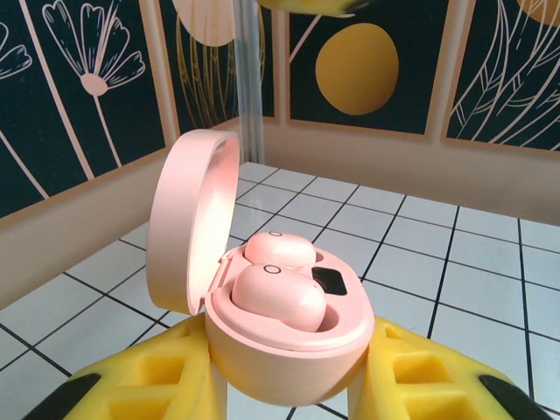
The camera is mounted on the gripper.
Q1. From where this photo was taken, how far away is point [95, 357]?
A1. 38.8 centimetres

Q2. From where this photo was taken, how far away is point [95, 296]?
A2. 47.3 centimetres

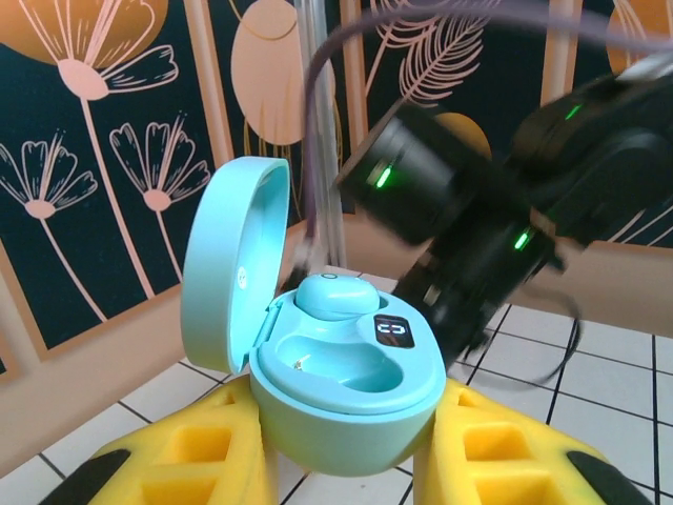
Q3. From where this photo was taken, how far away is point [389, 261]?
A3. 89.9 centimetres

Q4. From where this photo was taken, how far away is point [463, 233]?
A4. 23.9 centimetres

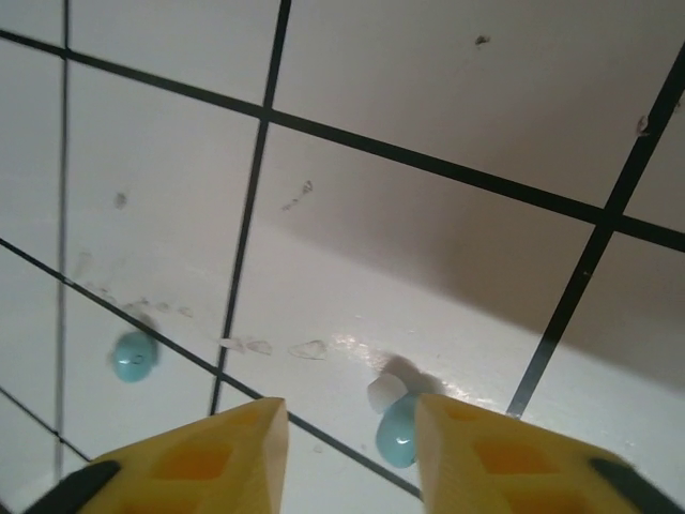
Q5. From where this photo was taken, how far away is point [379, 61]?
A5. 11.3 centimetres

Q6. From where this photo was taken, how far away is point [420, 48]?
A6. 10.8 centimetres

